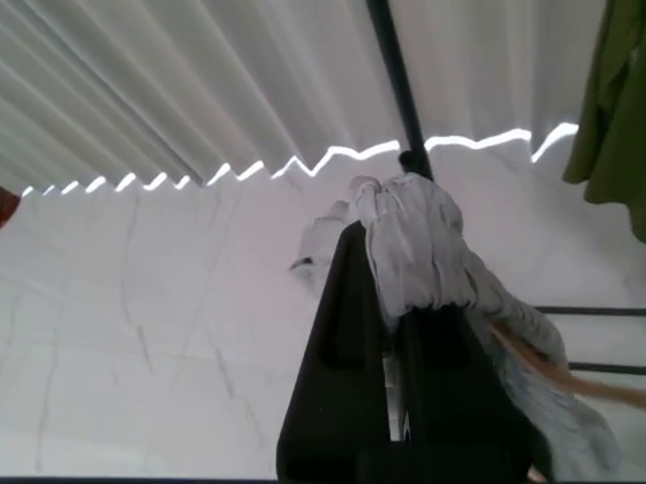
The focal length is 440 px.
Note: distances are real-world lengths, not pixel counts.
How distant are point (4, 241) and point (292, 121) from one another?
5.131 ft

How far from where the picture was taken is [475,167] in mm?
1420

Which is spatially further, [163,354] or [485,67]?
[163,354]

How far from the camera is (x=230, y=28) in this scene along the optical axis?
1.249 meters

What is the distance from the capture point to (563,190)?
4.144 ft

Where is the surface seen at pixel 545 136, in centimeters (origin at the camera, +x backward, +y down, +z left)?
(-134.5, -33.4, -70.5)

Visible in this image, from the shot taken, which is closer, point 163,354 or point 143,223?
point 163,354

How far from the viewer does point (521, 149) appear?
4.553 ft

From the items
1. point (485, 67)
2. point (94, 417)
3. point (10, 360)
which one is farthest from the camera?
point (10, 360)

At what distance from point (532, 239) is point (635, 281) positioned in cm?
27.3

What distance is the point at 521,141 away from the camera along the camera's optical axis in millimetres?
1399

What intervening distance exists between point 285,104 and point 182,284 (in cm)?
74.6

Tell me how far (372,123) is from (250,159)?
0.532 m

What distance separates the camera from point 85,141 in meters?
1.856

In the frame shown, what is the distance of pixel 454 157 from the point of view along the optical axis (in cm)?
147.0

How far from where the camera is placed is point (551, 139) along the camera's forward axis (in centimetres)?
134.9

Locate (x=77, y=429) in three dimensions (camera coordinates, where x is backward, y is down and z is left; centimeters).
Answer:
(-143.3, 61.3, 79.8)

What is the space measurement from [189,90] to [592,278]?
1.362 metres

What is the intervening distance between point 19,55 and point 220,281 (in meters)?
1.009

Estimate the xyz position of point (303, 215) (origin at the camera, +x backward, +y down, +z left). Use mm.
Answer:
(-1586, -93, 67)

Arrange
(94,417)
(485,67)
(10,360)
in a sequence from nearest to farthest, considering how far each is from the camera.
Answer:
(485,67), (94,417), (10,360)

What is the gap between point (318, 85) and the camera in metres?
1.405
